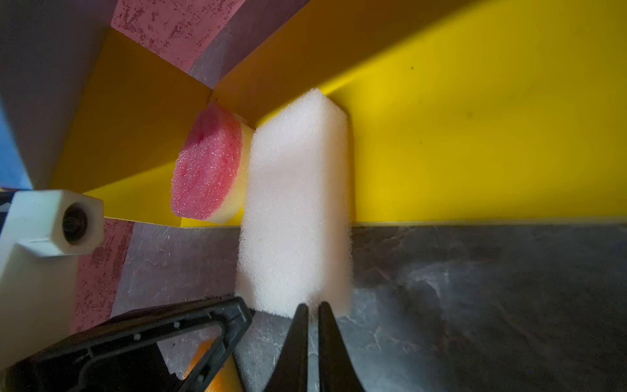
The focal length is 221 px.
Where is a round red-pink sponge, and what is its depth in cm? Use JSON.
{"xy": [207, 170], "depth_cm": 17.9}
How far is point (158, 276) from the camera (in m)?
0.329
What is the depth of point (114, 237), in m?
0.519
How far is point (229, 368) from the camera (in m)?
0.170
